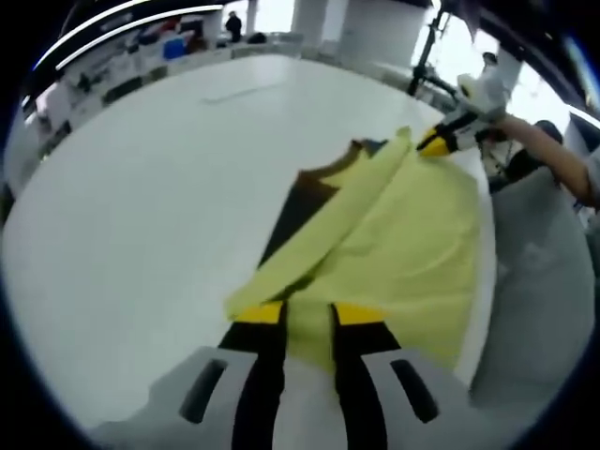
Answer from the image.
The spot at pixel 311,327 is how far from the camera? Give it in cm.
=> Estimated at 11.7cm.
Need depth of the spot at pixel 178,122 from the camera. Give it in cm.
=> The depth is 27.2cm.
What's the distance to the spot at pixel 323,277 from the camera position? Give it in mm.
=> I'd estimate 142mm.
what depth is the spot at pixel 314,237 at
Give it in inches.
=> It's about 6.4in away.
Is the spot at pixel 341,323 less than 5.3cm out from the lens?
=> nope
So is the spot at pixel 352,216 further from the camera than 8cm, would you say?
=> yep
